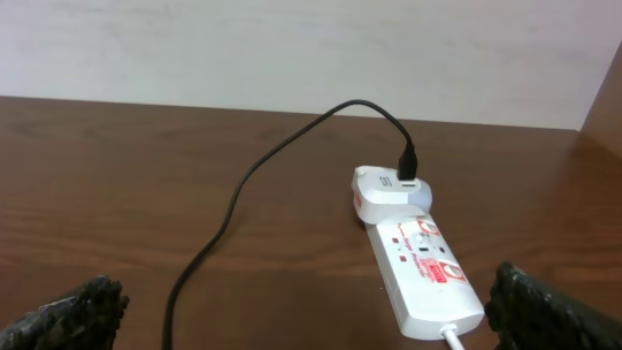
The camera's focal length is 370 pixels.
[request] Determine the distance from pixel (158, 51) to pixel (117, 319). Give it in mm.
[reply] About 540mm.
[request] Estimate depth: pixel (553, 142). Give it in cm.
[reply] I'd estimate 61.7cm.
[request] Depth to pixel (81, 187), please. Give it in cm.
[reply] 39.1cm, roughly.
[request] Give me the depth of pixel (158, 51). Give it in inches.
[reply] It's about 21.6in away.
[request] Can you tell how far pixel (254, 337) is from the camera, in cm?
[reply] Roughly 26.5cm from the viewpoint.
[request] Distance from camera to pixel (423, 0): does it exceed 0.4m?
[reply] yes
